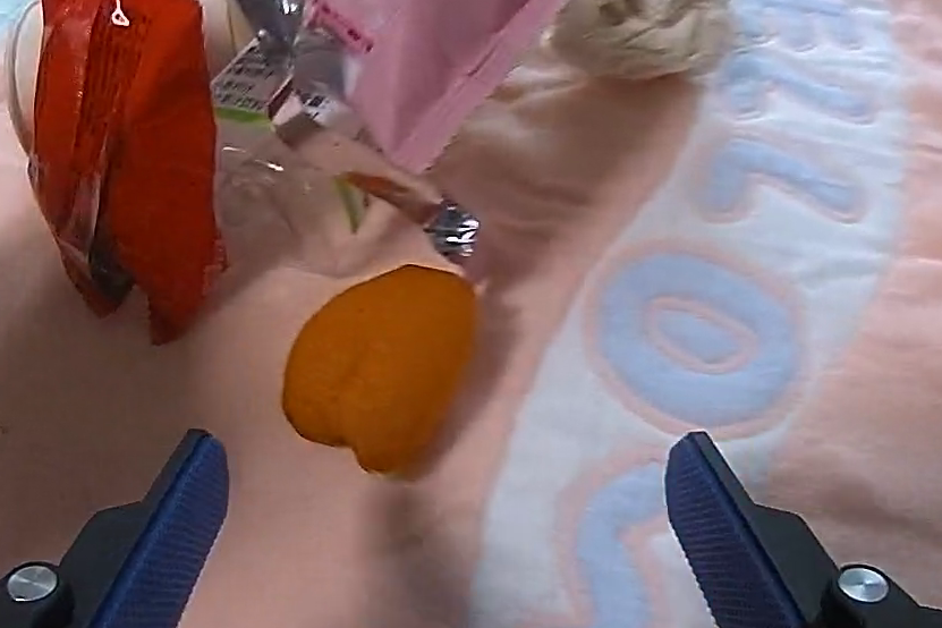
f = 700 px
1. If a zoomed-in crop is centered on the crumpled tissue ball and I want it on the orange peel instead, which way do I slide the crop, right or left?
left
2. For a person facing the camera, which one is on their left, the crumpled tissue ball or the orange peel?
the crumpled tissue ball
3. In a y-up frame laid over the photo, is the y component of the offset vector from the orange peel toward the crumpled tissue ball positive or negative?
positive
